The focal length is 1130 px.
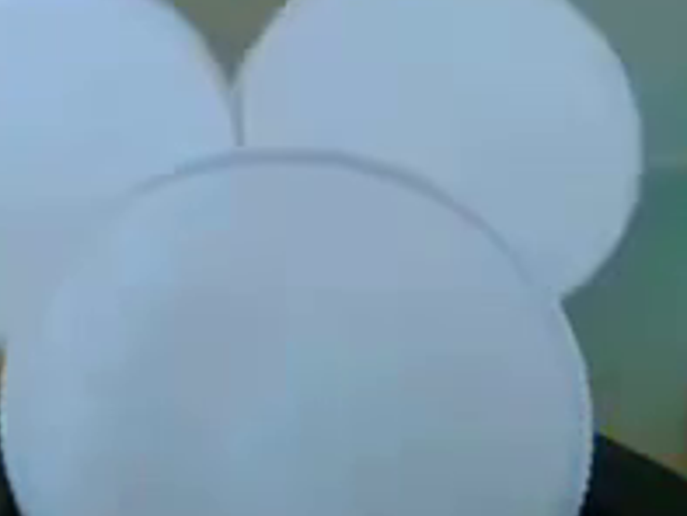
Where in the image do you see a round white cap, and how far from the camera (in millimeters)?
[301,420], 88 millimeters

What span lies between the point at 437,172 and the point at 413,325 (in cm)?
4.5

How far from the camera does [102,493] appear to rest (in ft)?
0.275

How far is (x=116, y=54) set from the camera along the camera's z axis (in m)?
0.131

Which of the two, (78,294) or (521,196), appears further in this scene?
(521,196)

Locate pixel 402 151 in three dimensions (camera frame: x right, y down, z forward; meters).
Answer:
(0.006, -0.012, 0.134)

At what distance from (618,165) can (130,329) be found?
72 mm

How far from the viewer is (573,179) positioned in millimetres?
137

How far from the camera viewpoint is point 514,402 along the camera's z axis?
9.0cm

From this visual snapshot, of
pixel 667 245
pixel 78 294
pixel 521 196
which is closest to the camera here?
pixel 78 294

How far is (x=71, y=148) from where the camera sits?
125 millimetres

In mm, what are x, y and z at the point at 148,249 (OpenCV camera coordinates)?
(-16, -1, 90)

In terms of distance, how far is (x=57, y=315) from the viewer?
0.088 m

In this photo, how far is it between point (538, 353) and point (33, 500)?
41 mm

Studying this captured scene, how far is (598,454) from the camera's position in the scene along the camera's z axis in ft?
0.305

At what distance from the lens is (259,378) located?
88 mm
